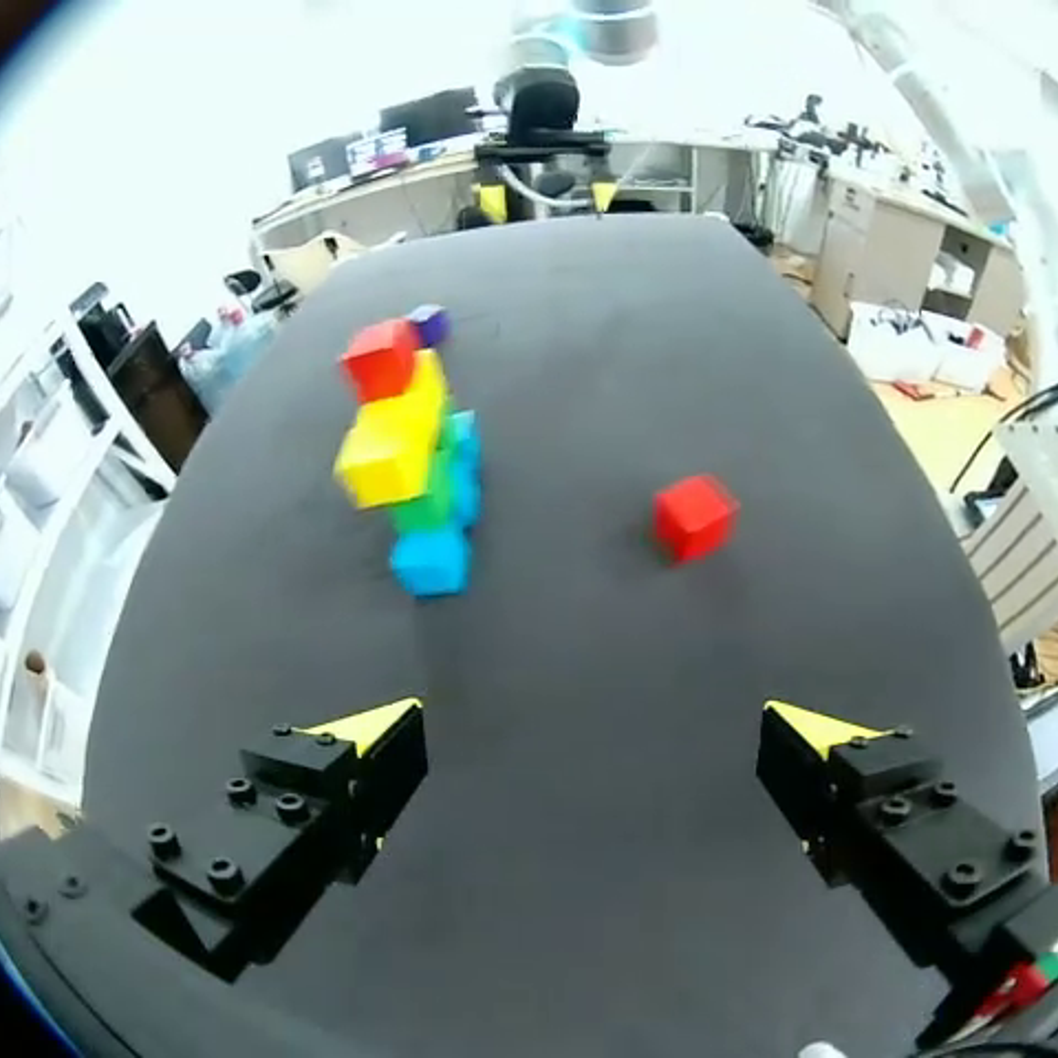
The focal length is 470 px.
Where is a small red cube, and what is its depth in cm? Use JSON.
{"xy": [693, 516], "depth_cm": 24.1}
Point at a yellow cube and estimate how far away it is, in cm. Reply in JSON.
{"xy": [384, 452], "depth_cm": 19.6}
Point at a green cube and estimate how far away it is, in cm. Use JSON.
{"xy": [428, 512], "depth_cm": 22.8}
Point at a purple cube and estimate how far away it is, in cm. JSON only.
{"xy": [428, 318], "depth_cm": 38.9}
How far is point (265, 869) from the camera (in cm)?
3.8
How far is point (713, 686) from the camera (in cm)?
21.6
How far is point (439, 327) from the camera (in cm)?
40.9
